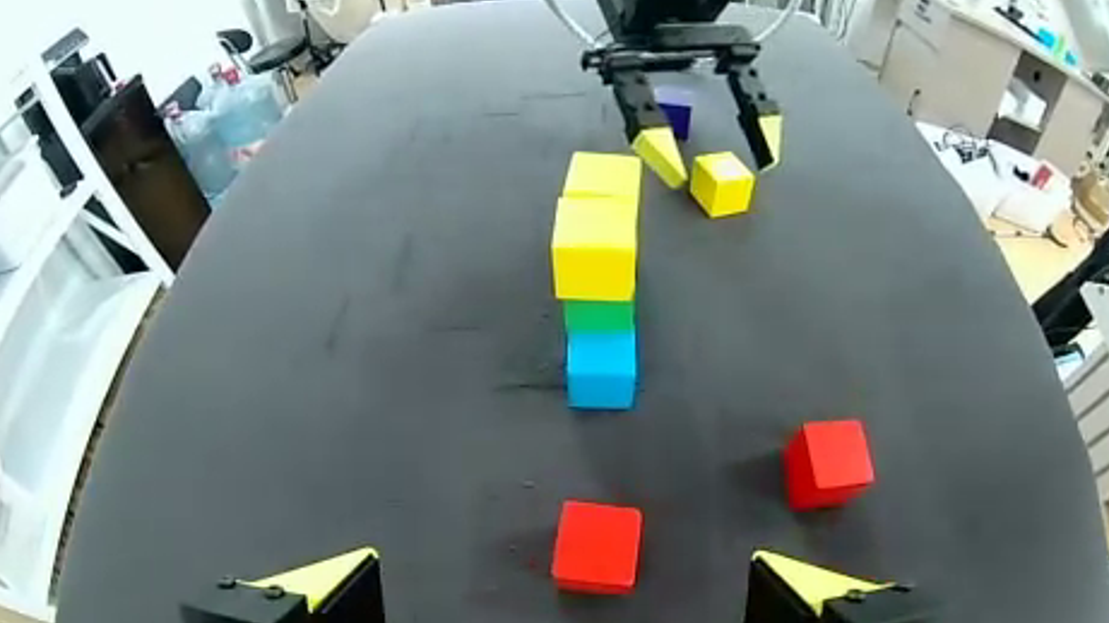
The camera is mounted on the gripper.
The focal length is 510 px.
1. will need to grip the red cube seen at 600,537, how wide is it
about 2.9 cm
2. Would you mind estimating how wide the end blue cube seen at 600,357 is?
about 3.0 cm
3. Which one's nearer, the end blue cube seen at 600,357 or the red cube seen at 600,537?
the red cube
